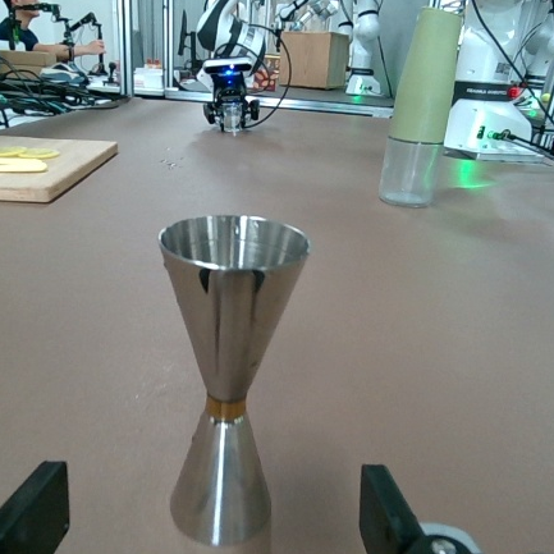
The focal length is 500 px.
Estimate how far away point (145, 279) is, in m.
0.399
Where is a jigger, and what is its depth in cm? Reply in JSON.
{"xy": [227, 378], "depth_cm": 16.6}
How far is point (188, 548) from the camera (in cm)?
18.5
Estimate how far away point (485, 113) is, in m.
1.045
